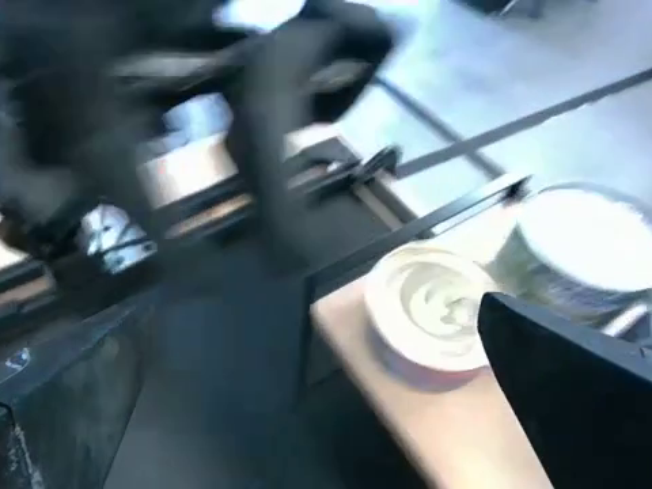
> How far left or right should I steer the arm to line up with the silver-lidded tin located at x=588, y=256? Measure in cm. Positive means left.
-17.2
> does the gold-lidded tin located at x=428, y=284 fall within 25 centimetres of gripper tips
Yes.
